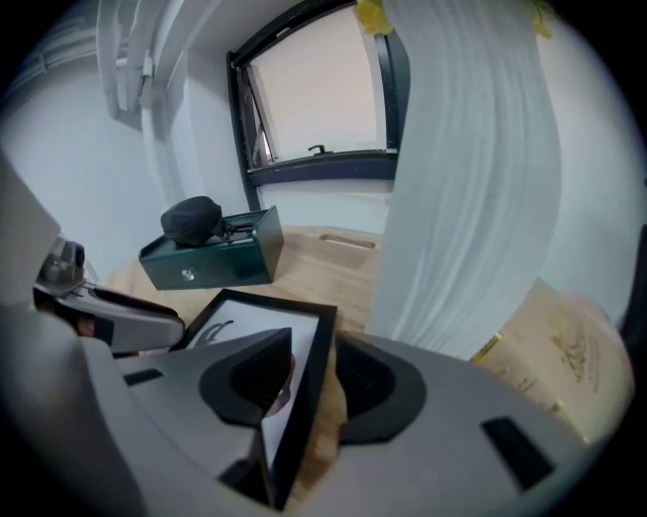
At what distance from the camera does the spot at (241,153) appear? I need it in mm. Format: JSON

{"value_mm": 756}

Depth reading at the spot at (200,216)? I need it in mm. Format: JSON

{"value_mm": 147}

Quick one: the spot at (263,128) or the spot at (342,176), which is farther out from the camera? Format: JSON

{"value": "spot at (263,128)"}

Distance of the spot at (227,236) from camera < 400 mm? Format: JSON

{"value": true}

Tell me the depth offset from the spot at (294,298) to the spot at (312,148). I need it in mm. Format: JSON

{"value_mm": 494}

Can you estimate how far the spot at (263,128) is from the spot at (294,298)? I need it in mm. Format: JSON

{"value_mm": 1106}

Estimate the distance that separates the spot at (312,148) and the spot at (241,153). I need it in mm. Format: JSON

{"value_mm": 450}

